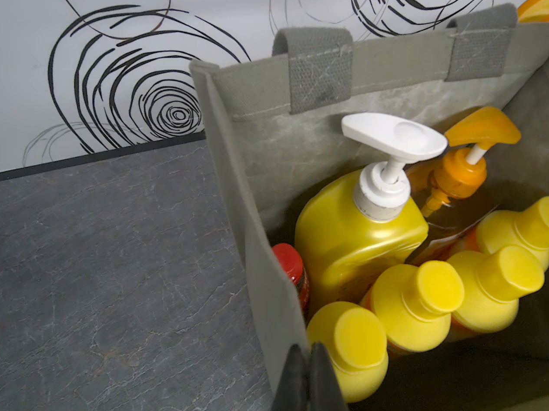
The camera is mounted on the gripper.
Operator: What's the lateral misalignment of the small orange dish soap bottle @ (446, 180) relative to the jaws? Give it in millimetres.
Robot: Roughly 114 mm right.
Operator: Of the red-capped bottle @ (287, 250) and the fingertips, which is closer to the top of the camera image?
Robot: The red-capped bottle @ (287, 250) is nearer the top of the camera image than the fingertips.
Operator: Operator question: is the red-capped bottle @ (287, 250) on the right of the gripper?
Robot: No
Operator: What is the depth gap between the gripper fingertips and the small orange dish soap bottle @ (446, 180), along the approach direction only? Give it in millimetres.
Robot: 152 mm more.
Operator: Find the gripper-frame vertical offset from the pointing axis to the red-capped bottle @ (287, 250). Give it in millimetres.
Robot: You'd move 45 mm down.
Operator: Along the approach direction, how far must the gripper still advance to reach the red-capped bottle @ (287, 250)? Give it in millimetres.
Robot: 108 mm.
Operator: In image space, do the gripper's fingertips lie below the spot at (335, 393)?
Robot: No.
